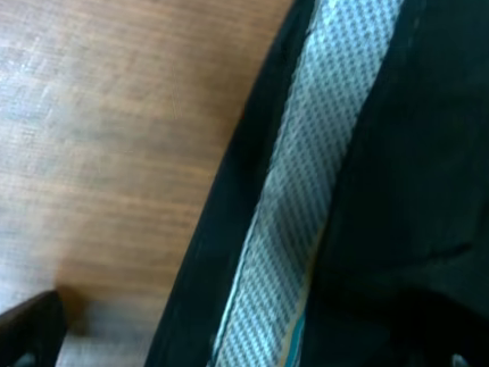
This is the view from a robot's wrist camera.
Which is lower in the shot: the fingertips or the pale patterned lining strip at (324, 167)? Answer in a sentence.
The fingertips are lower in the shot.
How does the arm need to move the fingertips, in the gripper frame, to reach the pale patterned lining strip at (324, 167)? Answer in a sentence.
The move that takes the tool tip to the pale patterned lining strip at (324, 167), in its own frame, is 0.023 m right, 0.030 m up and 0.023 m forward.
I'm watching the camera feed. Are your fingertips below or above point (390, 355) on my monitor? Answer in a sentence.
In the image, the fingertips are above point (390, 355).
